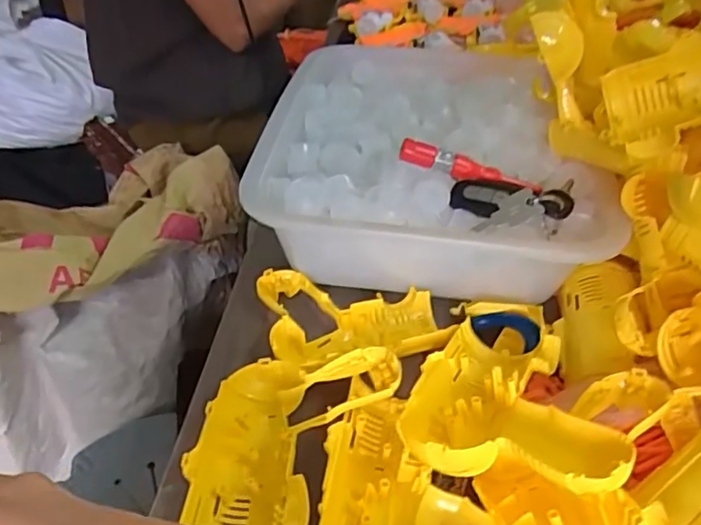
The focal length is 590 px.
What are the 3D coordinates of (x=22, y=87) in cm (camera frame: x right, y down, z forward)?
(-77.2, -41.1, 138.7)

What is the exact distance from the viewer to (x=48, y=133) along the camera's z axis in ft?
4.813

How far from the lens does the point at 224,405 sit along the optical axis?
39.0 cm

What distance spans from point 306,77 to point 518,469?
1.506 ft

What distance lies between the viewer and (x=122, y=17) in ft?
3.124

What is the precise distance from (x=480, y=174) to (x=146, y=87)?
743 millimetres

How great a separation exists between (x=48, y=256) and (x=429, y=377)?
0.464 metres

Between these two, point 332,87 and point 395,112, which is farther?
point 332,87

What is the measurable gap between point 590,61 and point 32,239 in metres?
0.594

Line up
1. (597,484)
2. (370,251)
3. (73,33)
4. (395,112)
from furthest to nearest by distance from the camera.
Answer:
(73,33), (395,112), (370,251), (597,484)

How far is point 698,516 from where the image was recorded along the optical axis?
0.940 feet

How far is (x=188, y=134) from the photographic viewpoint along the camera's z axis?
3.149 feet

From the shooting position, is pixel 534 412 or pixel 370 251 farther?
pixel 370 251

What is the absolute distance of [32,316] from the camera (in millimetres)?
738

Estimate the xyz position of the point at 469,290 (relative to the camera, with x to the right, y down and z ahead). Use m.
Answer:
(0.096, 0.022, 0.475)

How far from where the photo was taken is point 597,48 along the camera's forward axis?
1.687ft

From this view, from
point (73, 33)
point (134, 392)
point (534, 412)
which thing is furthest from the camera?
point (73, 33)

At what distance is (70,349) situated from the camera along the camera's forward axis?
0.732 meters

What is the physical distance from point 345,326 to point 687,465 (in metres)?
0.237

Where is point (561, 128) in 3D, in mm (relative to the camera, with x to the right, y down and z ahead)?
(170, -108, 475)

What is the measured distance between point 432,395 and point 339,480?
77 millimetres

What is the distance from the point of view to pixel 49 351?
2.374 ft

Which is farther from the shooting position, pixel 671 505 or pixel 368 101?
pixel 368 101
